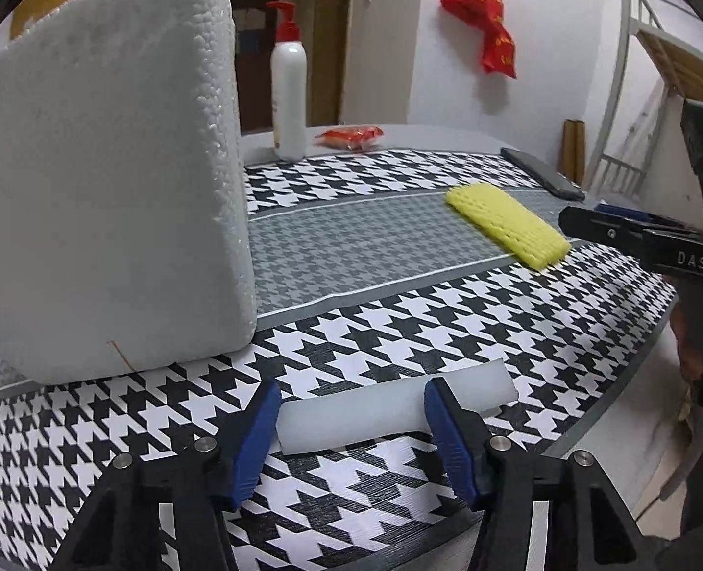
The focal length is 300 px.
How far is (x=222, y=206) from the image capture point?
9.0 centimetres

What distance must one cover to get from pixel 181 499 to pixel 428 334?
0.134 meters

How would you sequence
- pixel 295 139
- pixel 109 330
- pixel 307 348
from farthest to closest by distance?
pixel 295 139, pixel 307 348, pixel 109 330

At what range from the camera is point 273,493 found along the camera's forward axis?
0.301 ft

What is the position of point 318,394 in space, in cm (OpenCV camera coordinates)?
(-1.5, 4.8, 12.6)

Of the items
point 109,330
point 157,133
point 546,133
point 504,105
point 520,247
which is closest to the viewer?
point 157,133

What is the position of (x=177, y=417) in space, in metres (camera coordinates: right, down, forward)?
(-0.079, 0.058, 0.110)

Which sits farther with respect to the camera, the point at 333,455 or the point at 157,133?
the point at 333,455

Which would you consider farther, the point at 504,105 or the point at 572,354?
the point at 504,105

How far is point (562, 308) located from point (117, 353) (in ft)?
0.876

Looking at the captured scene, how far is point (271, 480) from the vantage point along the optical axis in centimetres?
9.6

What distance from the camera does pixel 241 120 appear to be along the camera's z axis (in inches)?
123.27

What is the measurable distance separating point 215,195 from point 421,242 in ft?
0.527

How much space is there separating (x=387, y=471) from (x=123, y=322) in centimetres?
12.4

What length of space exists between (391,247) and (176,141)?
0.527ft

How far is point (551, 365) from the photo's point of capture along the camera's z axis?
5.49 inches

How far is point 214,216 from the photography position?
0.089 m

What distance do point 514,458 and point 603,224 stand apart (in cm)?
13.9

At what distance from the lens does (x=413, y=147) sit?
39.8cm

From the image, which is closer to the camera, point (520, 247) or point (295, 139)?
point (520, 247)

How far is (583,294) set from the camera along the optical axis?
18.8cm

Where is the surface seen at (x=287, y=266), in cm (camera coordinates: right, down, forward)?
(-4.1, -1.2, 18.9)

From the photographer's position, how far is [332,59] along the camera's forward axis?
2107 mm
